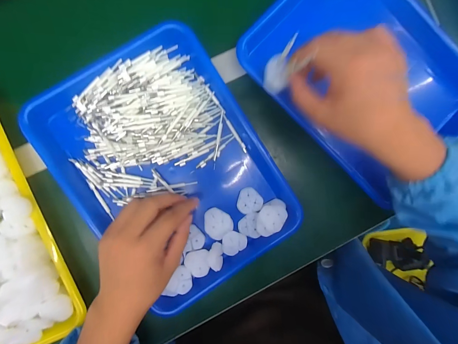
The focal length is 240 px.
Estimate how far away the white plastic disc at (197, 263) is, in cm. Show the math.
Edge pixels: (197, 250), (196, 277)
Physical span ≈ 3.8 cm
Apparent span = √((197 - 196)² + (277 - 250)²) = 27 px
Depth = focal length · physical span / apparent span = 240 · 3.8 / 27 = 33.8 cm
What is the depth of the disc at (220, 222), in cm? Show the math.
Edge pixels: (217, 208), (217, 240)
Physical span ≈ 4.5 cm
Apparent span = 240 - 208 = 32 px
Depth = focal length · physical span / apparent span = 240 · 4.5 / 32 = 33.8 cm
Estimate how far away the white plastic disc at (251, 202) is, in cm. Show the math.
Edge pixels: (249, 187), (249, 213)
Physical span ≈ 3.9 cm
Apparent span = 213 - 187 = 26 px
Depth = focal length · physical span / apparent span = 240 · 3.9 / 26 = 36.0 cm
